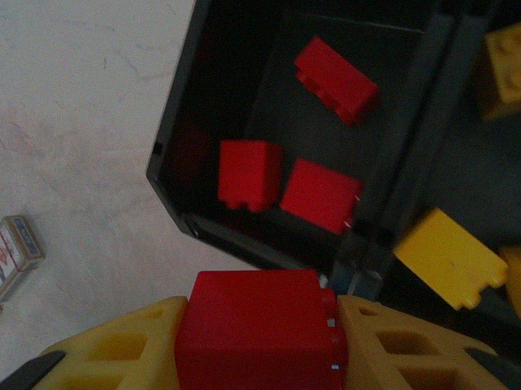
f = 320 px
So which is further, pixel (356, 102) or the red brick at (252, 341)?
Pixel (356, 102).
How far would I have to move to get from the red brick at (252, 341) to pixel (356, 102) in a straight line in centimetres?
14.2 cm.
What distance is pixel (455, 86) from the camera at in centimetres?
11.6 cm.
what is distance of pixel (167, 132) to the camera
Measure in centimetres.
17.1 cm.
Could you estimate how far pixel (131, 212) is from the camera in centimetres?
28.6 cm.
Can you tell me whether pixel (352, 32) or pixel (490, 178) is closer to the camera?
Pixel (490, 178).
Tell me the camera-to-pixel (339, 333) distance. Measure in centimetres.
7.0 cm.
